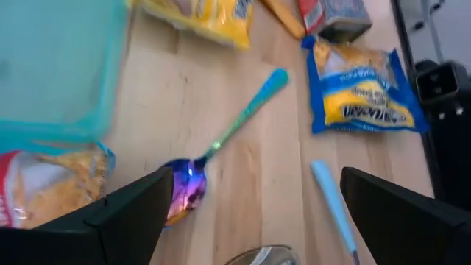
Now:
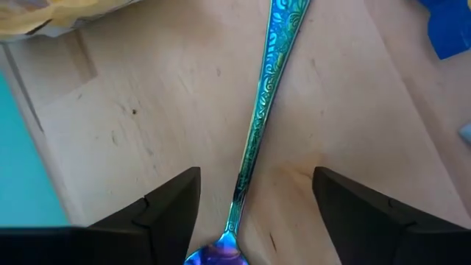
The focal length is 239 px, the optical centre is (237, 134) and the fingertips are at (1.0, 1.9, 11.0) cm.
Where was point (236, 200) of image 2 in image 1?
[217, 142]
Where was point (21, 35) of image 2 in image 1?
[162, 15]
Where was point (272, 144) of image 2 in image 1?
[244, 130]
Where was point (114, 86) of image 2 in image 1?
[181, 64]
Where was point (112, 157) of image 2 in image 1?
[161, 92]
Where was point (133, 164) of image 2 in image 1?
[171, 101]
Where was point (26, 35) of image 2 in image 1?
[164, 17]
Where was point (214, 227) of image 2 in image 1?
[197, 150]
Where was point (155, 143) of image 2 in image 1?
[188, 100]
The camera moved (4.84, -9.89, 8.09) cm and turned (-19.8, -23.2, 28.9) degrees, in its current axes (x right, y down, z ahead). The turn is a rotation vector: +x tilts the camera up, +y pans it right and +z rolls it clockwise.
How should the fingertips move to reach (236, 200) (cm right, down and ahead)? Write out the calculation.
In image 1: (217, 142)
Lens distortion: small
Without the rotation = (217, 142) rotated by (19.8, 23.2, -28.9) degrees = (299, 41)
Disparity in y = 41 - 200 = -159 px
Pixels from centre = 41 - 134 = -93 px
Depth = (focal length * move down - pixels from centre * move ahead) / disparity = (239 * (-9.89) - (-93) * 8.09) / (-159) = (-2363.71 - (-752.37)) / (-159) = -1611.34 / (-159) = 10.1 cm
Right of the camera = (x - centre x) * depth / focal length = (236 - 237) * 10.1 / 239 = 0.0 cm
Down from the camera = (y - centre y) * depth / focal length = (200 - 134) * 10.1 / 239 = 2.8 cm
From the fingertips = (right, down, depth) - fingertips = (0.0, 2.8, 10.1) - (1.0, 1.9, 11.0) = (-1.0, 0.9, -0.9) cm
If I closed now, would that point be between the fingertips? yes
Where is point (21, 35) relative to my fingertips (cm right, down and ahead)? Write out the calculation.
In image 1: (162, 15)
Lens distortion: small
Without the rotation = (162, 15) rotated by (19.8, 23.2, -28.9) degrees = (177, -52)
Disparity in x = 177 - 21 = 156 px
Pixels from centre = 177 - 237 = -60 px
Depth = (focal length * move right - pixels from centre * move ahead) / disparity = (239 * 4.84 - (-60) * 8.09) / 156 = (1156.76 - (-485.4)) / 156 = 1642.16 / 156 = 10.5 cm
Right of the camera = (x - centre x) * depth / focal length = (21 - 237) * 10.5 / 239 = -9.5 cm
Down from the camera = (y - centre y) * depth / focal length = (35 - 134) * 10.5 / 239 = -4.3 cm
From the fingertips = (right, down, depth) - fingertips = (-9.5, -4.3, 10.5) - (1.0, 1.9, 11.0) = (-10.5, -6.2, -0.5) cm
If I closed now, would that point be between the fingertips? no
